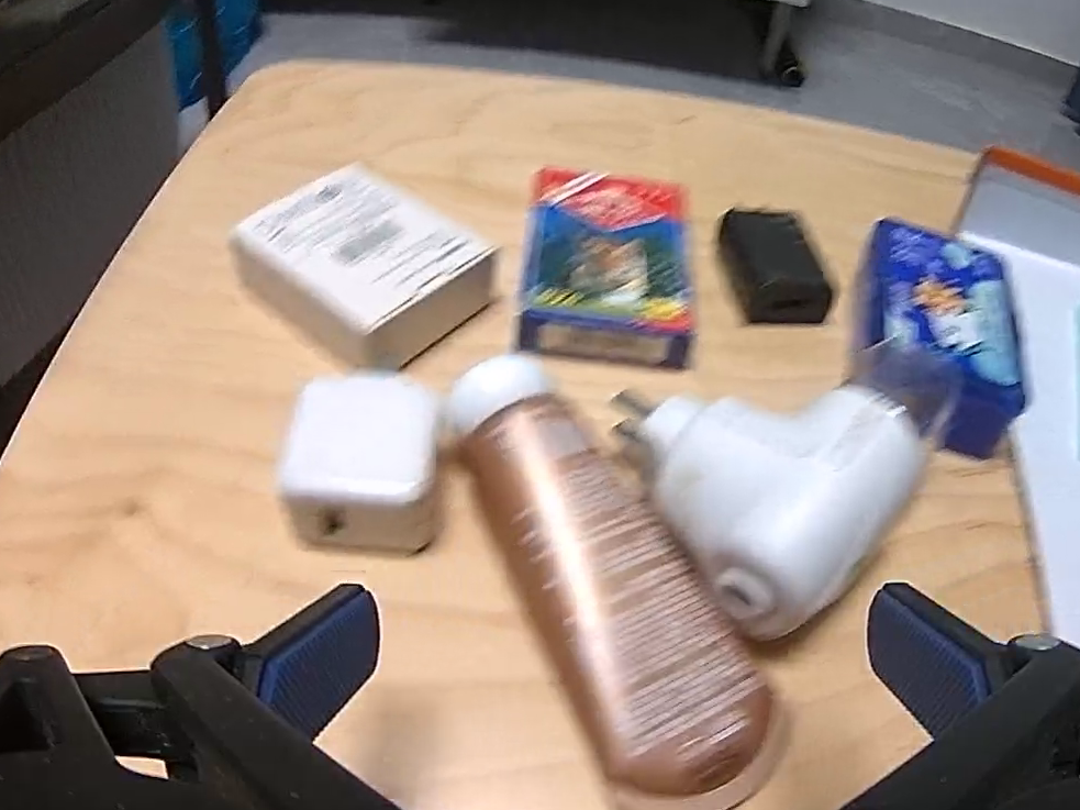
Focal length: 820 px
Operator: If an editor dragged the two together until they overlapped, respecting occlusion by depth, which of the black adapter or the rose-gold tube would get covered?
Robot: The black adapter.
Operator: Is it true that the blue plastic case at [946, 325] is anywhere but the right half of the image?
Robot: No.
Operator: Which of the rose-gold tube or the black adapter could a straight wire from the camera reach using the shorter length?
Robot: The rose-gold tube.
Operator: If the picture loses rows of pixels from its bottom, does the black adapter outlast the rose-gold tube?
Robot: Yes.
